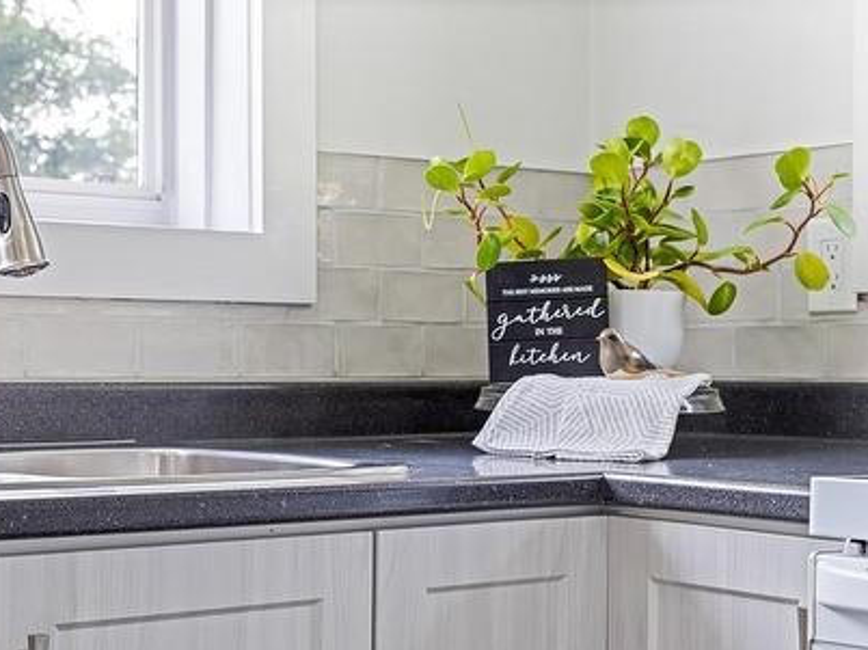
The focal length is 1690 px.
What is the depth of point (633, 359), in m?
2.238
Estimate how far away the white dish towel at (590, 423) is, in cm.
212.3
